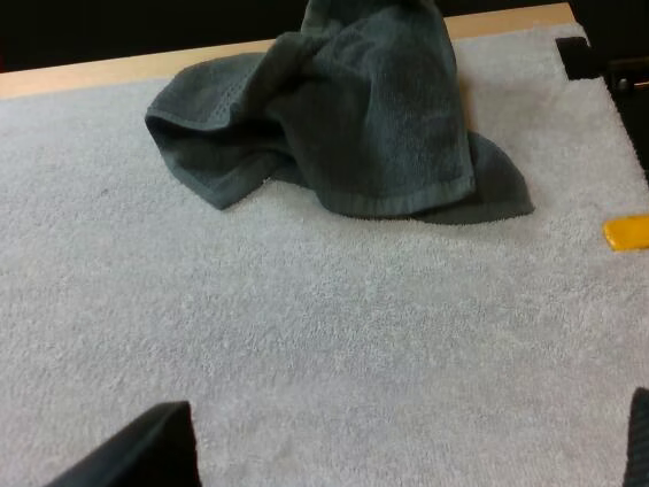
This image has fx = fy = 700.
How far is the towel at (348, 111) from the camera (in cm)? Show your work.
Real size ≈ 23.2 cm
Edges: (147, 111), (462, 111)
Apparent size = 462 − 147 = 315 px
Distance from the camera = focal length × real size / apparent size = 700 × 23.2 / 315 = 51.6 cm
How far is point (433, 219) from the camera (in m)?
0.471
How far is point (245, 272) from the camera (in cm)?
46.4
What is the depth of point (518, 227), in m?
0.460
